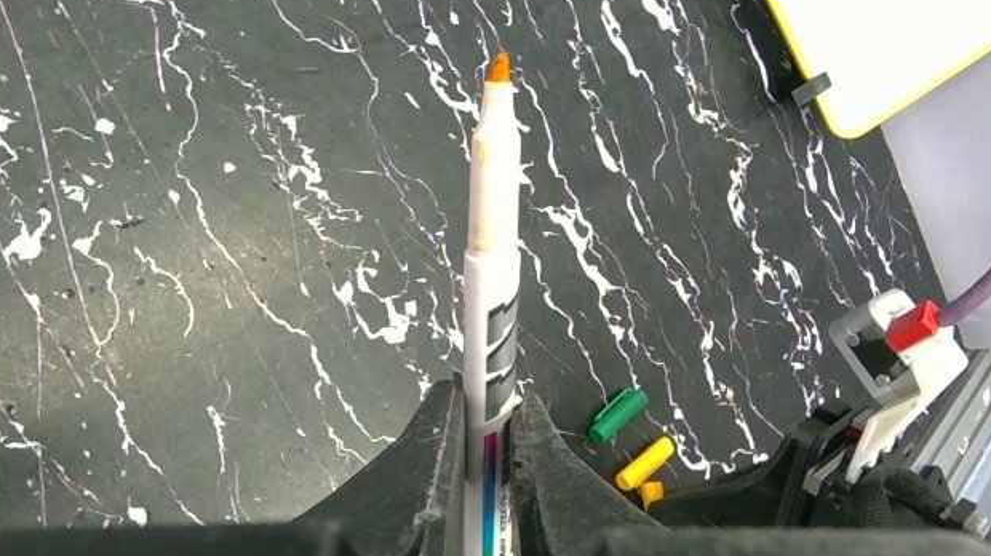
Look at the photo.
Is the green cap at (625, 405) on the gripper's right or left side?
right

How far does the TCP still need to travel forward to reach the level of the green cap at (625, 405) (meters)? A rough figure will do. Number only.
0.13

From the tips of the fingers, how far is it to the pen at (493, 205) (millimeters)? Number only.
52

